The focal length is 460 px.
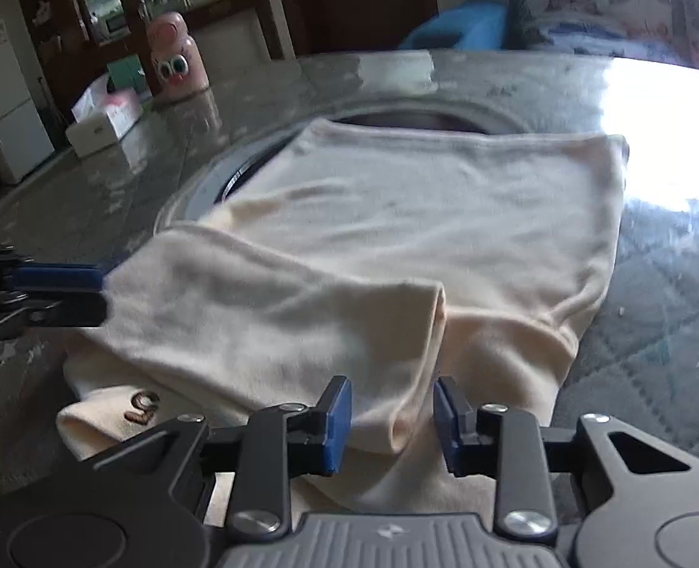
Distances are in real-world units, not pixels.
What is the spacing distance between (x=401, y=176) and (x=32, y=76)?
4.634m

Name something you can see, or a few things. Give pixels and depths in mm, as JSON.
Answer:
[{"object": "cream garment", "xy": [390, 250], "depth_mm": 266}]

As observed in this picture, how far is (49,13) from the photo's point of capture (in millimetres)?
3041

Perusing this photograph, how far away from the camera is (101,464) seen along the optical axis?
0.069 m

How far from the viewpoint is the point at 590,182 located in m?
0.265

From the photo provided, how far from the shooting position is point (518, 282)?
0.708 feet

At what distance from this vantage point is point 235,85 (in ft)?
2.218

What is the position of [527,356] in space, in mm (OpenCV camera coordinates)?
(69, 28, 169)

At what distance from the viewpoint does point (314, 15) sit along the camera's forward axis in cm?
231.0

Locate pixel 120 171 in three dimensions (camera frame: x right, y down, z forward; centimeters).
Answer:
(-28.7, -13.7, 51.1)

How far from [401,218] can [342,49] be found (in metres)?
2.458

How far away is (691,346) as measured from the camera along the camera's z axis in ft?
0.546

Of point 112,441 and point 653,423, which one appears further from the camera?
point 112,441

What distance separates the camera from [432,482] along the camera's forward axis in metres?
0.143

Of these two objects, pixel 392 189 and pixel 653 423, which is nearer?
pixel 653 423

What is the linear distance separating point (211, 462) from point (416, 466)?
0.088 meters

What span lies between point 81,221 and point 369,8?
2.246 m

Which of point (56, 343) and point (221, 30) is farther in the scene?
point (221, 30)
